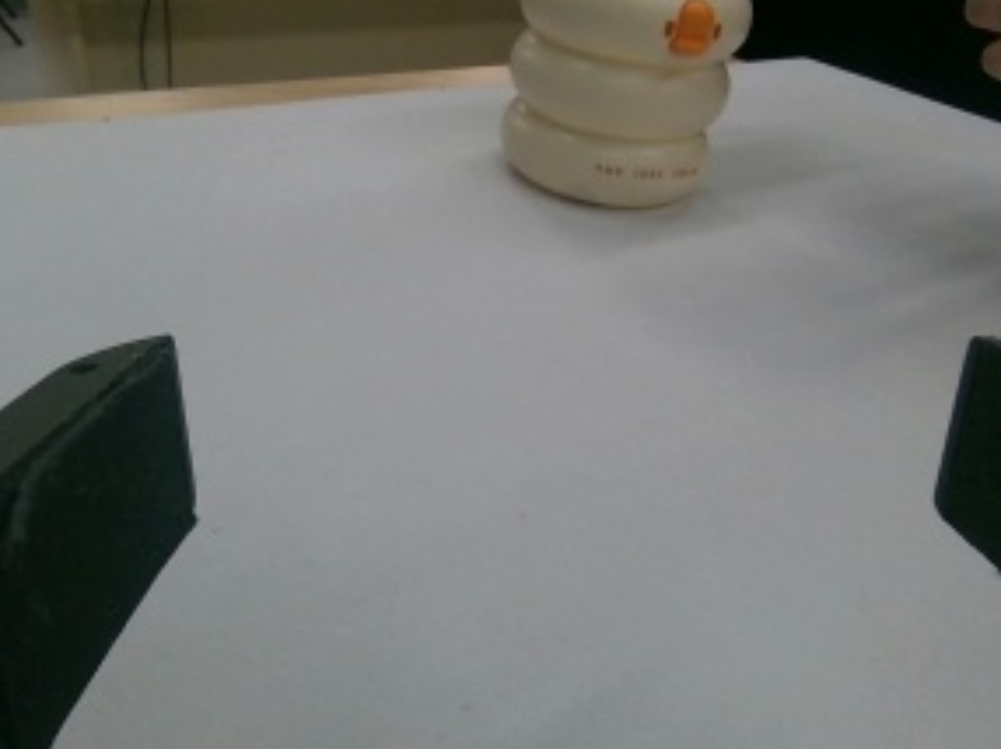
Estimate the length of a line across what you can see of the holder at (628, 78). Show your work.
True size ≈ 9.6 cm
Opposite edges: (516, 48), (721, 108)
Apparent size = √((721 - 516)² + (108 - 48)²) = 214 px
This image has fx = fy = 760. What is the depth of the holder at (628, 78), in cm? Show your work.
Distance = focal length × true size / apparent size = 760 × 9.6 / 214 = 34.1 cm
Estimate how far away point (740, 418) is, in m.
0.238
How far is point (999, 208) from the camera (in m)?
0.428
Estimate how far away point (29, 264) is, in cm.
26.0
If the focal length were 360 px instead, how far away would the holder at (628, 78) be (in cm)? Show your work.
Distance = focal length × true size / apparent size = 360 × 9.6 / 214 = 16.1 cm
